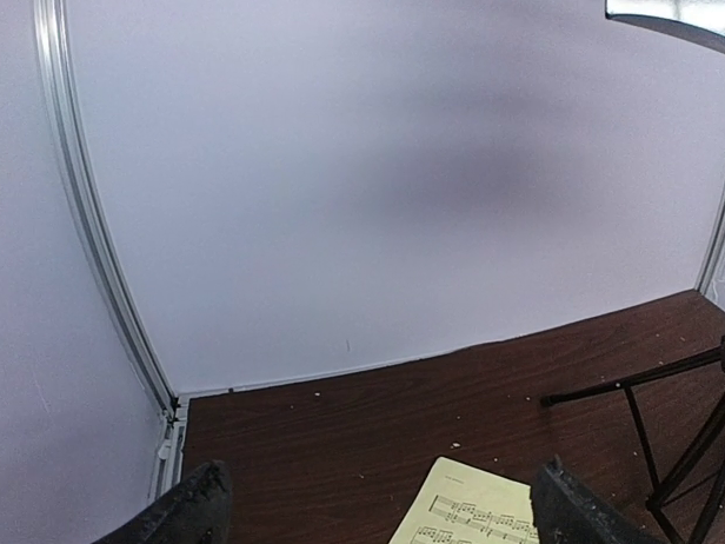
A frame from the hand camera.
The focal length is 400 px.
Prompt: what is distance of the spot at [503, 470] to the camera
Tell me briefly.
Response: In this image, the depth of the spot at [503, 470] is roughly 41.9 cm.

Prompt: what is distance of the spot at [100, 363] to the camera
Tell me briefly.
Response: In this image, the depth of the spot at [100, 363] is roughly 41.3 cm.

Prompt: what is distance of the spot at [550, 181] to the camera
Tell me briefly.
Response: In this image, the depth of the spot at [550, 181] is roughly 53.5 cm.

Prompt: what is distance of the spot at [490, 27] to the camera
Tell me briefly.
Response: In this image, the depth of the spot at [490, 27] is roughly 42.0 cm.

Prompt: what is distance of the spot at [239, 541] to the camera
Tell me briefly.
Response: In this image, the depth of the spot at [239, 541] is roughly 35.5 cm.

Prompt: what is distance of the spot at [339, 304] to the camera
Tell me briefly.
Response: In this image, the depth of the spot at [339, 304] is roughly 55.8 cm.

